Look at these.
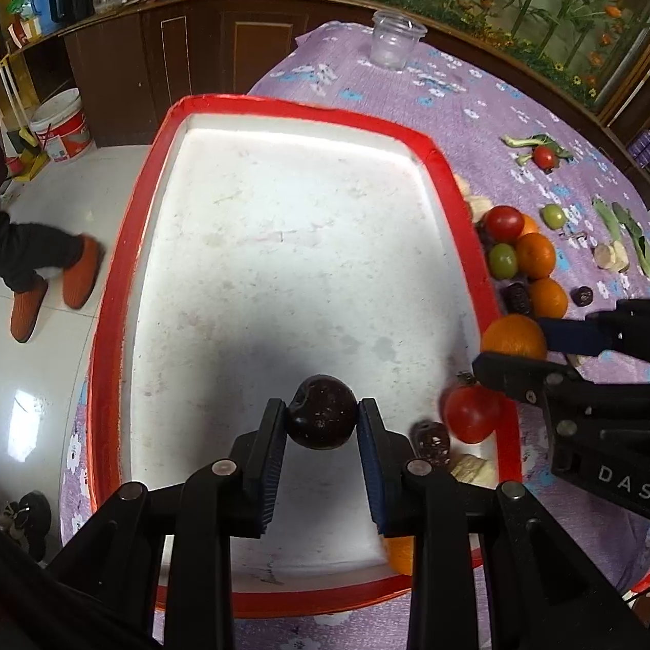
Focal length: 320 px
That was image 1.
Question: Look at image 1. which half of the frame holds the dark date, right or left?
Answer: Right.

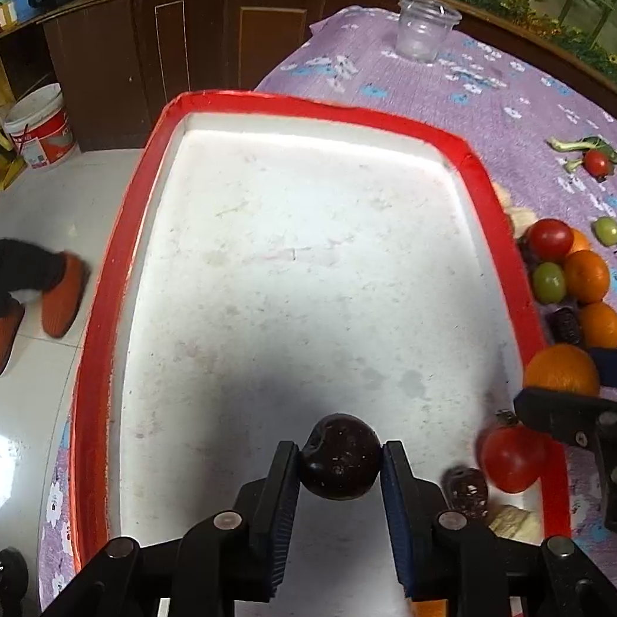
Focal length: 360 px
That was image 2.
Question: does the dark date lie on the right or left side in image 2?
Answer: Right.

